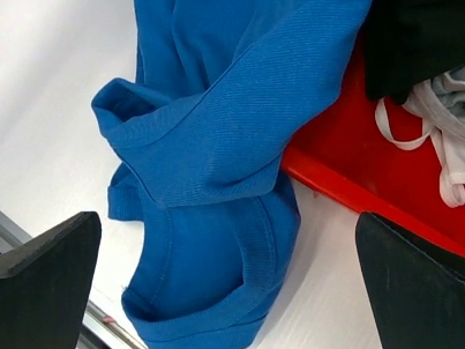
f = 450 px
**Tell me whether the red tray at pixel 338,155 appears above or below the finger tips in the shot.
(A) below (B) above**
(B)

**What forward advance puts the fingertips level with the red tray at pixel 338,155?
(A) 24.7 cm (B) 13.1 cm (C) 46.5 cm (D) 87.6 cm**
(B)

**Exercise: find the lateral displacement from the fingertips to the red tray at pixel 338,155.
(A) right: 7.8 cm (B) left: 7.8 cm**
(A)

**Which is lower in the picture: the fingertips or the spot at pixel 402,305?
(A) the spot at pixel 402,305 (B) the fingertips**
(A)

